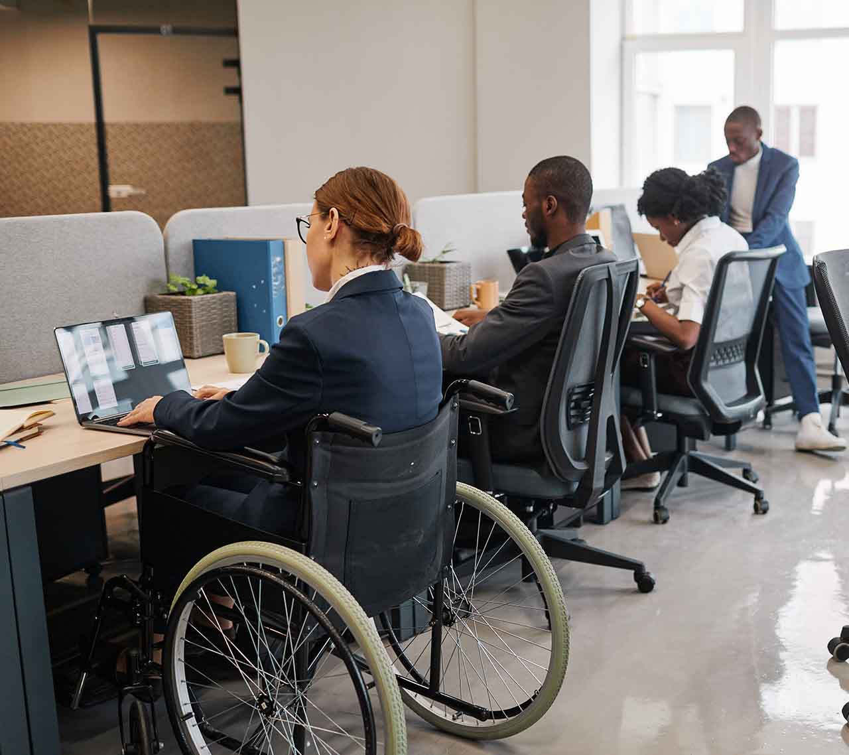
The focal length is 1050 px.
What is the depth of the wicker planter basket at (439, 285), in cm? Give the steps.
Edges: (404, 270), (470, 270)
Real span ≈ 22.7 cm
Span in pixels = 470 - 404 = 66 px
Distance from the camera = focal length * real span / span in pixels = 1050 * 22.7 / 66 = 361.1 cm
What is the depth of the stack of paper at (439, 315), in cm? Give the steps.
Edges: (412, 293), (464, 333)
Real span ≈ 19.0 cm
Span in pixels = sqrt((464 - 412)^2 + (333 - 293)^2) = 66 px
Distance from the camera = focal length * real span / span in pixels = 1050 * 19.0 / 66 = 302.3 cm
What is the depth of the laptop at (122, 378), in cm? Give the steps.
Edges: (67, 384), (183, 354)
Real span ≈ 24.8 cm
Span in pixels = sqrt((183 - 67)^2 + (384 - 354)^2) = 120 px
Distance from the camera = focal length * real span / span in pixels = 1050 * 24.8 / 120 = 217.0 cm
